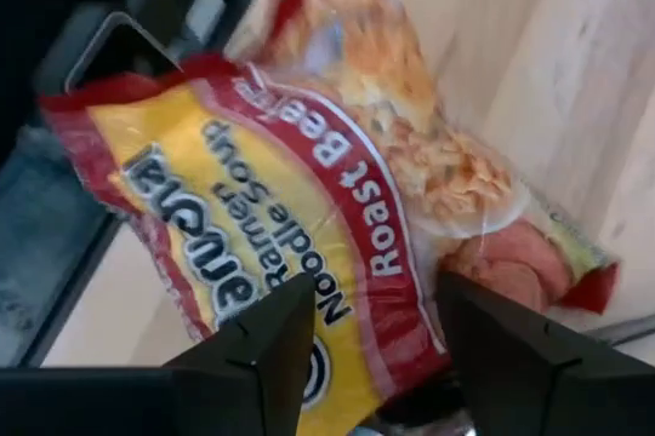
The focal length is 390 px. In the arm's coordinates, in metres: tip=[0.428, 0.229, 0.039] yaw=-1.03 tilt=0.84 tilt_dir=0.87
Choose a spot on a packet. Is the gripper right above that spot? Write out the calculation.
Packet: pixel (300, 207)
Where the gripper would land: (375, 285)
Gap right in the image ≈ -0.015 m
Gap up in the image ≈ 0.018 m
Image right, in the arm's axes = (cos(yaw), sin(yaw)) = (cos(-1.03), sin(-1.03)) = (0.515, -0.857)
Image up, in the arm's axes = (-sin(yaw), cos(yaw)) = (0.857, 0.515)
Move = gap right × image right + gap up × image up = -0.015 × (0.515, -0.857) + 0.018 × (0.857, 0.515) = (0.008, 0.022) m
Goal = tip + move = (0.428, 0.229) + (0.008, 0.022) = (0.436, 0.251) m
Length of the move = √(0.008² + 0.022²) = 0.023 m
Lined up (within 0.02 m)? 0.023 ≥ 0.02, so no
